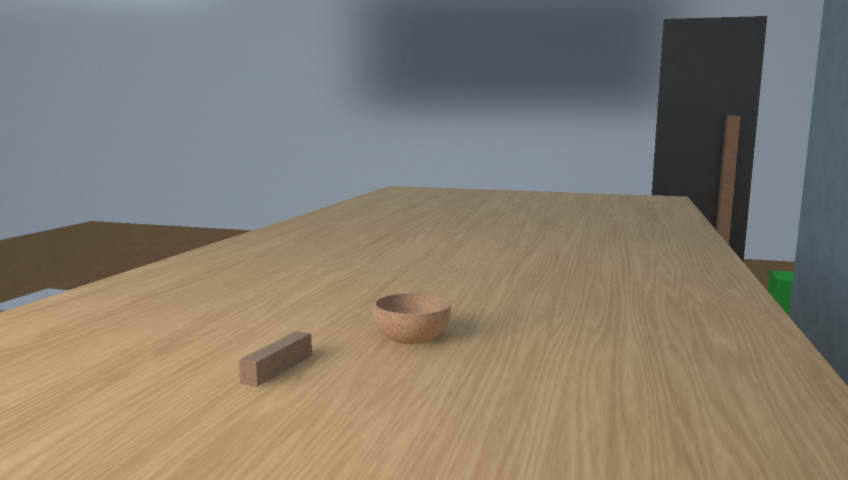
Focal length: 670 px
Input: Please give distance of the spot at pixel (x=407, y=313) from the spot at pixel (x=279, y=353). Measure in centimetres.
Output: 14
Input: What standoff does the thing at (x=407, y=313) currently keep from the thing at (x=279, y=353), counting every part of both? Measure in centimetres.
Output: 8
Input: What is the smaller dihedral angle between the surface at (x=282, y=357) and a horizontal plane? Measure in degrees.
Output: 90
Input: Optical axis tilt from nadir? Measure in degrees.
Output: 79
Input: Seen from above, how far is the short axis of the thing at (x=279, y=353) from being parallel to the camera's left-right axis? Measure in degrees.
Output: 24
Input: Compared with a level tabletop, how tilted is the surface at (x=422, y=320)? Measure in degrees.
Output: 86
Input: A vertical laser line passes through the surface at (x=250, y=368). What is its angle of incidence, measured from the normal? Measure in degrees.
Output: 90
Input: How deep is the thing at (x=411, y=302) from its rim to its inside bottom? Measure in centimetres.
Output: 4
